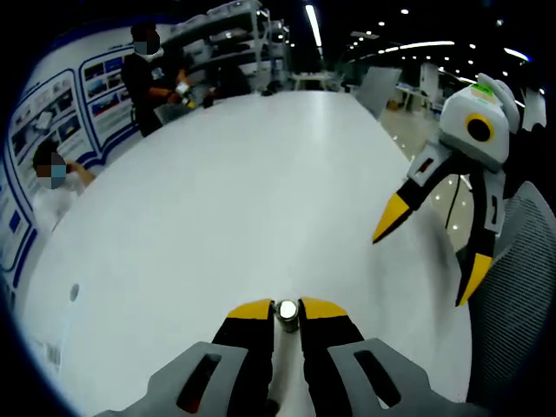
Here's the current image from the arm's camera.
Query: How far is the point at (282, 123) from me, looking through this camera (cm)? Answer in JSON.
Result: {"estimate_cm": 54.3}
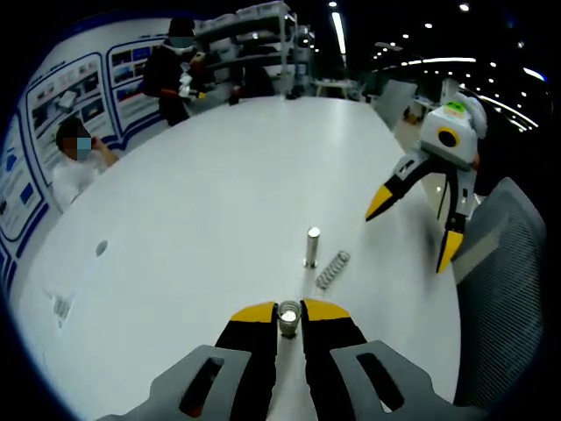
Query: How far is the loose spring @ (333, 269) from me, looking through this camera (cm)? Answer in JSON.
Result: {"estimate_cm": 19.9}
